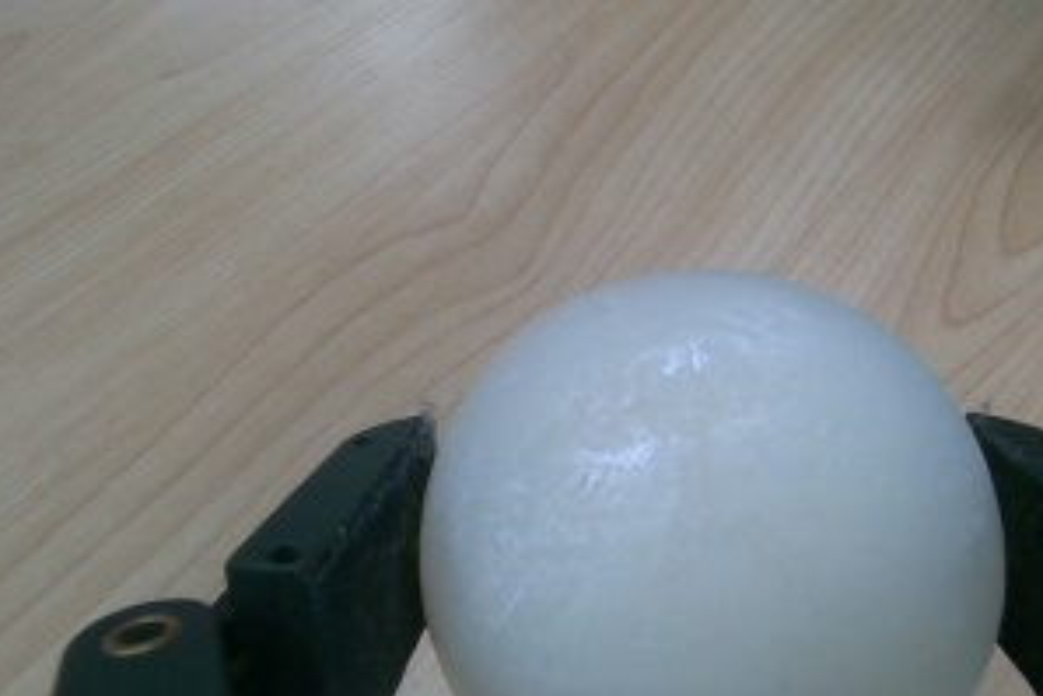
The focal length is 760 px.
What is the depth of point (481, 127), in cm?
21.5
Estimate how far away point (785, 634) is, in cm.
6.9
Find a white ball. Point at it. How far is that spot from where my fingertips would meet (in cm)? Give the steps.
Where the fingertips would meet: at (681, 470), depth ≈ 11.4 cm
White ball: at (712, 540), depth ≈ 7.0 cm
Forward = object depth - fingertip depth = 7.0 - 11.4 = -4.4 cm
Right of the fingertips ≈ -0.1 cm
Down from the fingertips ≈ 0.4 cm
Distance = √(forward² + right² + down²) = √((-4.4)² + (-0.1)² + 0.4²) = 4.4 cm
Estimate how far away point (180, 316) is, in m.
0.191
